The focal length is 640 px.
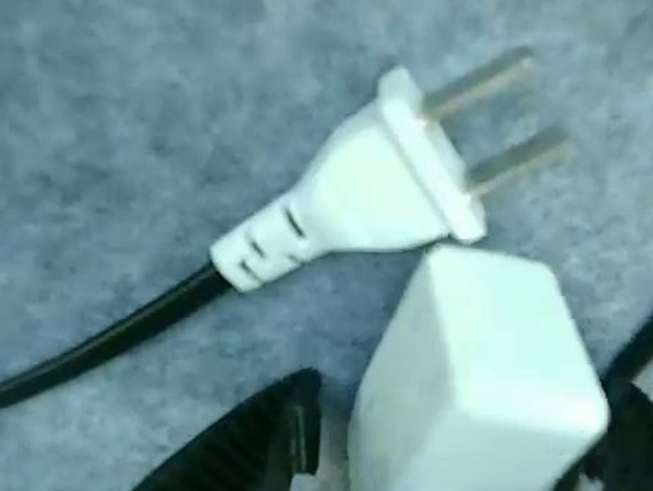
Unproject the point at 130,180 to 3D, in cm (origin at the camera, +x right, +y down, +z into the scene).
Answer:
(-2.4, -0.8, 8.3)

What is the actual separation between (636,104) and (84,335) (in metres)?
0.081

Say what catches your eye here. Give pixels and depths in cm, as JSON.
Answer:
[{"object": "white socket block", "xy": [473, 407], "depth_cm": 6.8}, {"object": "white two-prong plug", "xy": [379, 197], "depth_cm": 7.3}]

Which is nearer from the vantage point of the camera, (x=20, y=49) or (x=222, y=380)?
(x=20, y=49)

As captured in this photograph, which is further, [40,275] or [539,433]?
[40,275]

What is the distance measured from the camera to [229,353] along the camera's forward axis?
0.323 ft

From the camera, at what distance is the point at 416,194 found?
0.072m

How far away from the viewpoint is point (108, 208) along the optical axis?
85 mm

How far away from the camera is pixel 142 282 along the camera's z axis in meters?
0.091

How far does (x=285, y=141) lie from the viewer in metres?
0.079

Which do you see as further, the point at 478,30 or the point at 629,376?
the point at 629,376

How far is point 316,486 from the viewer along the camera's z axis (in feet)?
0.381

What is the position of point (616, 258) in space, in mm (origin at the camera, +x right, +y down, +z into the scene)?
(39, 2, 85)

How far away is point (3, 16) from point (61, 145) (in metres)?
0.015

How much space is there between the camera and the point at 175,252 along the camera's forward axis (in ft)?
0.290

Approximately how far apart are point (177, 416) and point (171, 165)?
1.81 inches

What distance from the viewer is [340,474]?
0.114 metres

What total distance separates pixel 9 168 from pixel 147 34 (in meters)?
0.026
